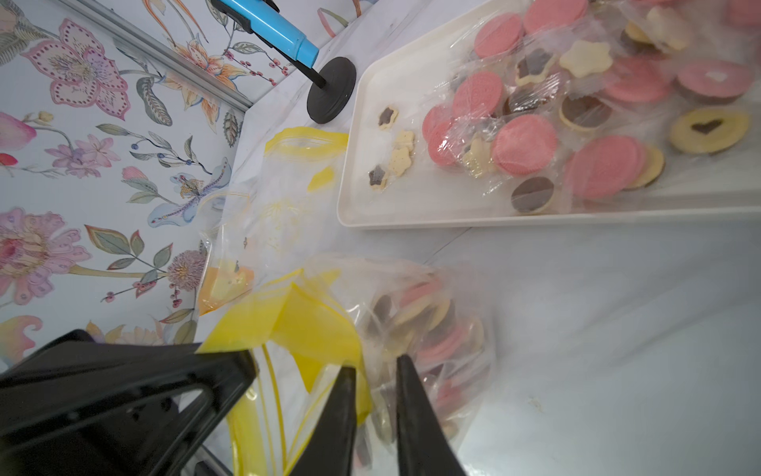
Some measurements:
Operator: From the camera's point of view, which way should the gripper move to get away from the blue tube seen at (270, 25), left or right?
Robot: Right.
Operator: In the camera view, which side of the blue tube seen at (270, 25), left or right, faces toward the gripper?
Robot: Right.
